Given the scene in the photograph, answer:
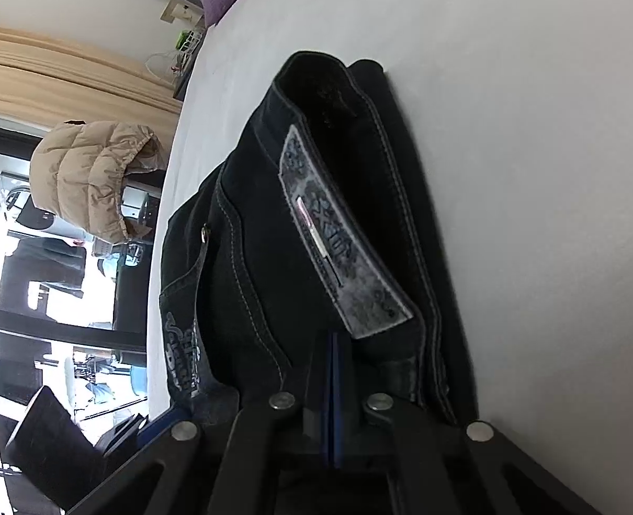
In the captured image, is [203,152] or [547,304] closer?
[547,304]

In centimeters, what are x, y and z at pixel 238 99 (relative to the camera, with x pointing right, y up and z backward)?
(-9.9, 19.6, -35.8)

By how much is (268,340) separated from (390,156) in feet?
0.368

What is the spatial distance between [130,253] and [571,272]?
1743mm

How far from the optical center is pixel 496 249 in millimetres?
96

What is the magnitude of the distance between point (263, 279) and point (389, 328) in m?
0.085

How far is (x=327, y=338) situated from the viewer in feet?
0.378

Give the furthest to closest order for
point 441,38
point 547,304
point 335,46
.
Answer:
point 335,46 → point 441,38 → point 547,304

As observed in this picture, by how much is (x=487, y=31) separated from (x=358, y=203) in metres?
0.105

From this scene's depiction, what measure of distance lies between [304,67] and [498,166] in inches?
3.91

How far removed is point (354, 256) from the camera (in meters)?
0.113

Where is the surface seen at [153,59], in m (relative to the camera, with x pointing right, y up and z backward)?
(-1.134, 1.324, -1.666)

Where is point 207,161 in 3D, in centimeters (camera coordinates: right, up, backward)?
(-14.4, 12.5, -39.4)

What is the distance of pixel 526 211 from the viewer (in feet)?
0.291

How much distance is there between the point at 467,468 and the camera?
0.194ft

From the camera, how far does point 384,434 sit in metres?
0.073

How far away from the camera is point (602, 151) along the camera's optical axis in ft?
0.220

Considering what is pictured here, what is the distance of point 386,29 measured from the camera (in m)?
0.161

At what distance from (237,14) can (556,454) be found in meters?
0.911

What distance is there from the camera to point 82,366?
6.202 feet

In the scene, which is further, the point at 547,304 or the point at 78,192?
the point at 78,192

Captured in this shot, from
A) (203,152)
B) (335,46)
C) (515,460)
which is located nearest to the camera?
(515,460)

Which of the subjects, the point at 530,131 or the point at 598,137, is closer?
the point at 598,137
